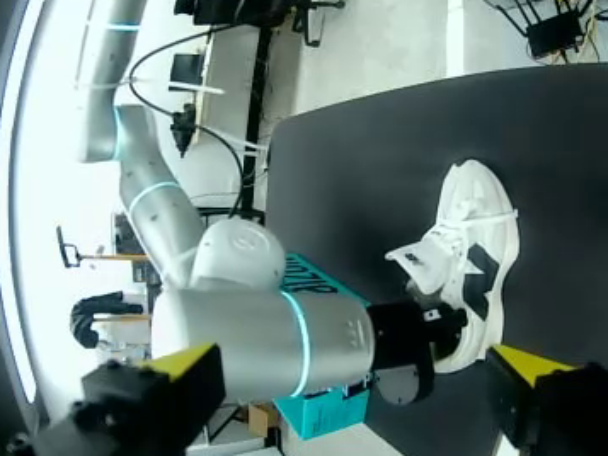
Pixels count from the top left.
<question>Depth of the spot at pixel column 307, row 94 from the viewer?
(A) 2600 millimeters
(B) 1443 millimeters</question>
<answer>(A)</answer>
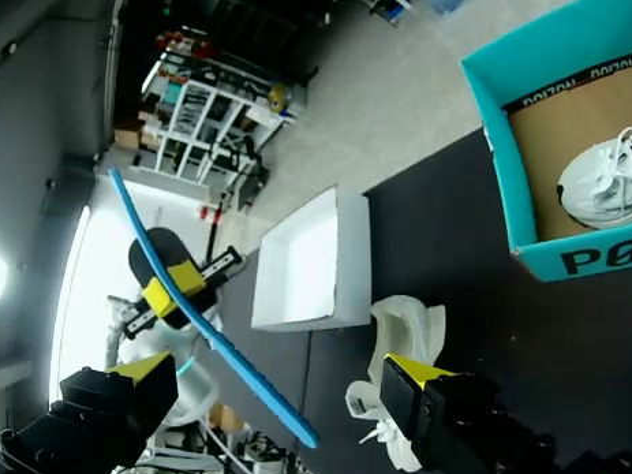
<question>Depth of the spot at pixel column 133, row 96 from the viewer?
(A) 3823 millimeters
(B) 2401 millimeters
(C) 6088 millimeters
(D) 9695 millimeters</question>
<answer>(A)</answer>
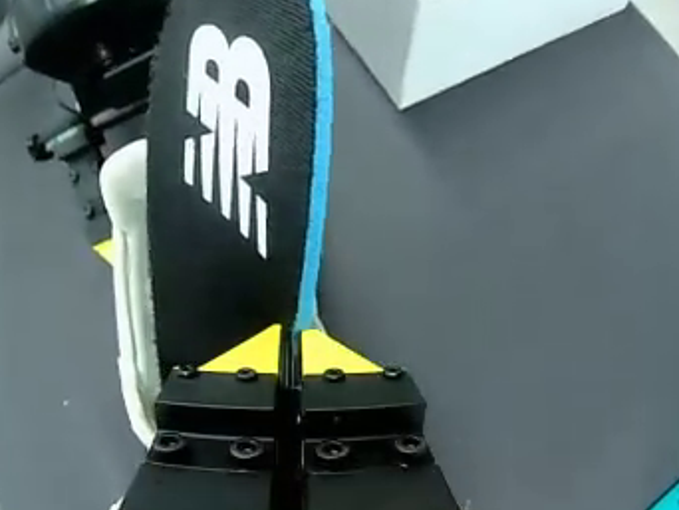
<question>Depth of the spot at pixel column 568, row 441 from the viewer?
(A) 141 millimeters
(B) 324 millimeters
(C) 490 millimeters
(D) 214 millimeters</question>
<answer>(D)</answer>
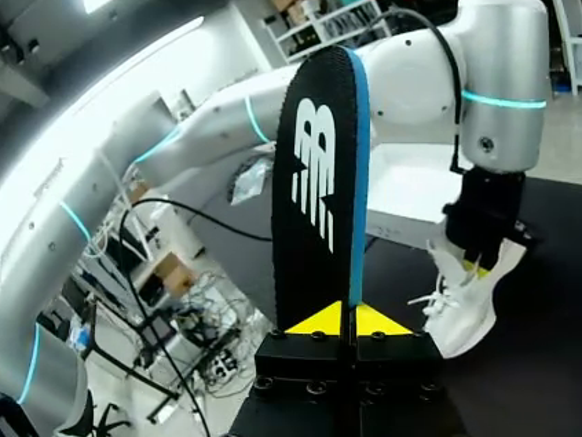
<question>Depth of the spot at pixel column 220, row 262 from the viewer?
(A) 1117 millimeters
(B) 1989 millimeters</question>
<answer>(A)</answer>
